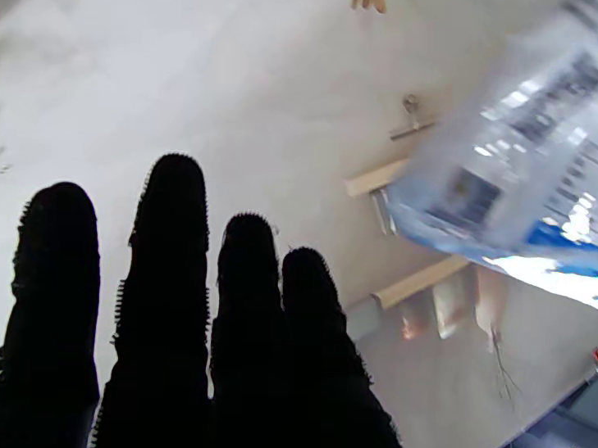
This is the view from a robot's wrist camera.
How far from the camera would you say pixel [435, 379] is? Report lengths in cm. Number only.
86.0
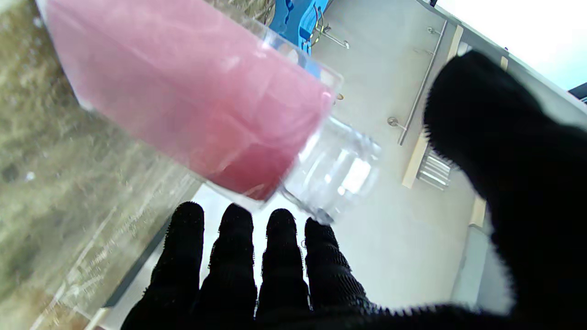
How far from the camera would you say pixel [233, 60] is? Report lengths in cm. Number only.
9.0
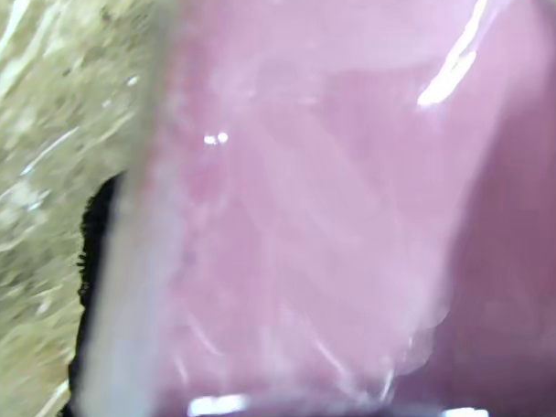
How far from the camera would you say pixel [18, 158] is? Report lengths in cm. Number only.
19.3
